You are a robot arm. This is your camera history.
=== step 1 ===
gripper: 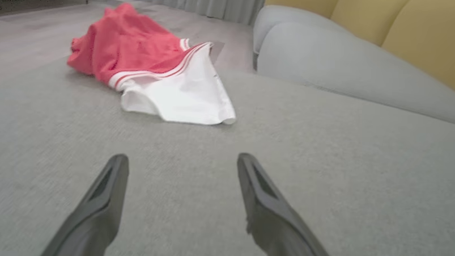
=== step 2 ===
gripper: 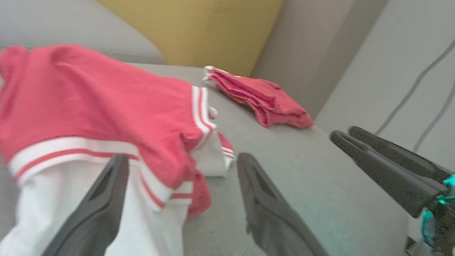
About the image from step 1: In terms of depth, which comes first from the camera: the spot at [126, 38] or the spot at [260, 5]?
The spot at [126, 38]
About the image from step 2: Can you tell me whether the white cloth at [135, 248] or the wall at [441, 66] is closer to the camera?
The white cloth
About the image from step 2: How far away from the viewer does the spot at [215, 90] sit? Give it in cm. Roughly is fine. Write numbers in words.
Fifty centimetres
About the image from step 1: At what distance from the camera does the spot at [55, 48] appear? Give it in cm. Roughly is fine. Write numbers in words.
One hundred forty-one centimetres
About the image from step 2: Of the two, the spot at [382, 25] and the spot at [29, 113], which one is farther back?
The spot at [382, 25]
